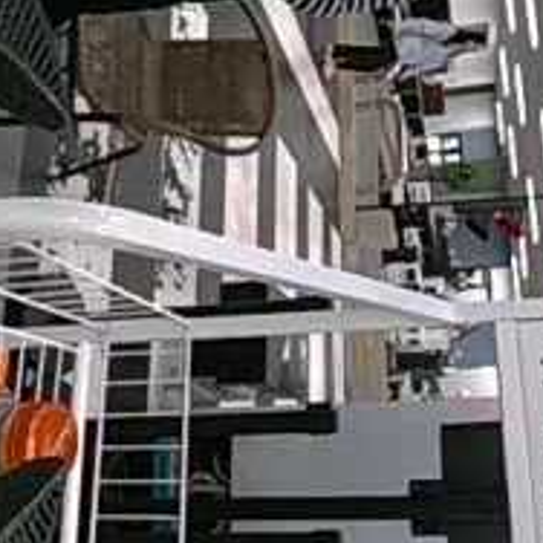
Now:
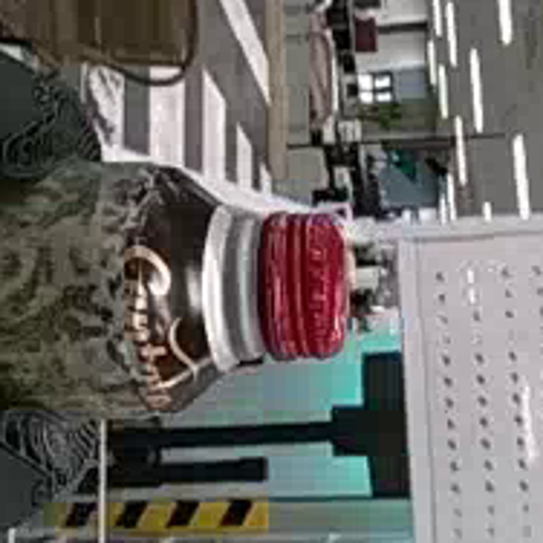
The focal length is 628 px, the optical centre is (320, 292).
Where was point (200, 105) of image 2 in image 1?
[273, 169]
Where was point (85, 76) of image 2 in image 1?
[165, 147]
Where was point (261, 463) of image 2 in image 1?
[334, 536]
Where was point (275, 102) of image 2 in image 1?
[345, 165]
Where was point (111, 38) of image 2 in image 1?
[191, 112]
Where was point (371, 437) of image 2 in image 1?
[454, 517]
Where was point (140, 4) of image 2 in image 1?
[219, 80]
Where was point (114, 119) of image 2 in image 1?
[191, 186]
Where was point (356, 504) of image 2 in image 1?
out of view
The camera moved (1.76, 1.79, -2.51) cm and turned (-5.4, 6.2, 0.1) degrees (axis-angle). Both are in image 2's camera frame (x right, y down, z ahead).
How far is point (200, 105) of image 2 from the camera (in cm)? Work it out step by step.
Same point in image 1: (273, 169)
Lens distortion: small
Corrected for the turn = (273, 169) rotated by (5.4, -6.2, -0.1) degrees = (202, 104)
Shift in x = 202 - 200 = 2 px, too small to triangulate
Depth by eye ~ 417.9 cm
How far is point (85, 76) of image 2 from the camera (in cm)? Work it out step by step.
Same point in image 1: (165, 147)
Lens distortion: small
Corrected for the turn = (165, 147) rotated by (5.4, -6.2, -0.1) degrees = (85, 77)
Shift in y = 77 - 76 = 1 px, too small to triangulate
Depth by eye ~ 258.5 cm
